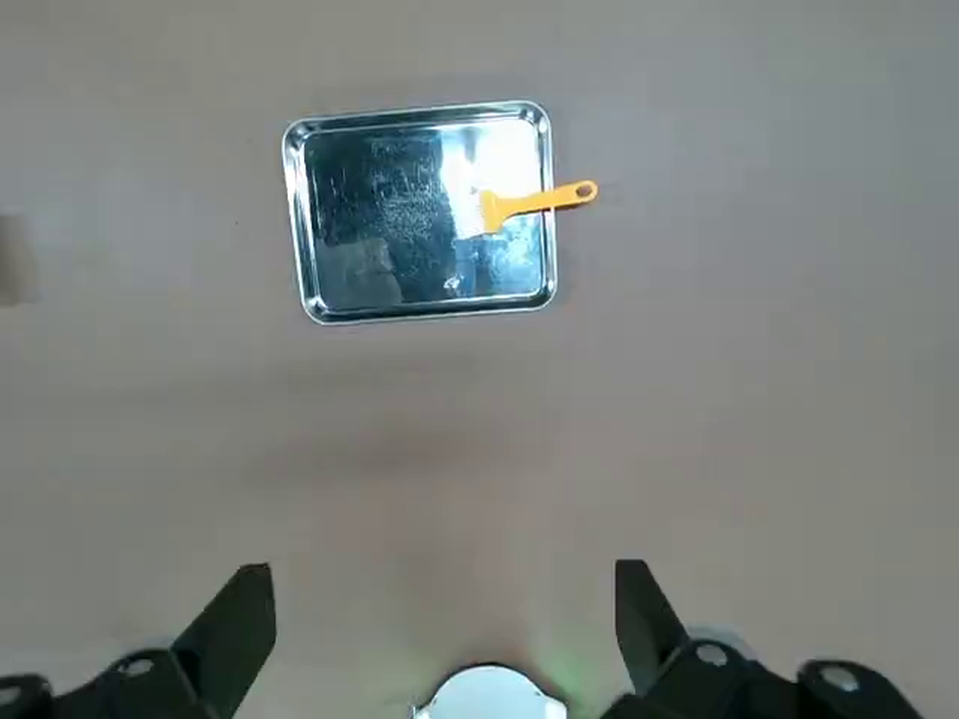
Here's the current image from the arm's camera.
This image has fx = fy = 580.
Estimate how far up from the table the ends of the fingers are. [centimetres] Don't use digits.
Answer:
Forty-seven centimetres.
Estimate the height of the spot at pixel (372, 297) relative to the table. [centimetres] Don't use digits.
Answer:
Zero centimetres.
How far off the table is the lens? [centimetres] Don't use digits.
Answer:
Sixty-two centimetres.
